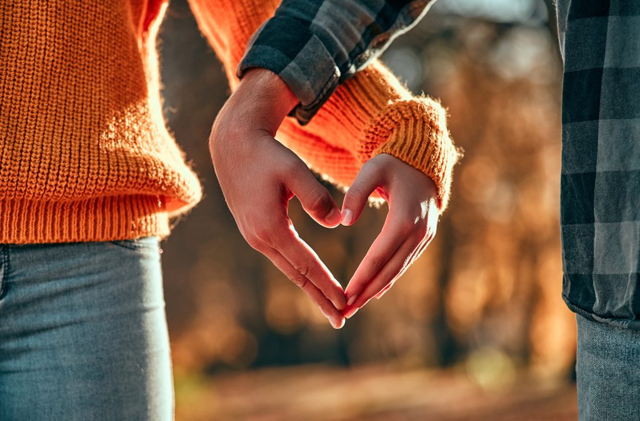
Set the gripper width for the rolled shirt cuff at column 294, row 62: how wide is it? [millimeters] 71 mm
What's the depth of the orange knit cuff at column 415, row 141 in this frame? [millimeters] 680 mm
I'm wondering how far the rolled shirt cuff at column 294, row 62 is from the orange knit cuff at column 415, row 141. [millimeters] 106 mm
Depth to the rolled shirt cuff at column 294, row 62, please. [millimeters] 708 mm
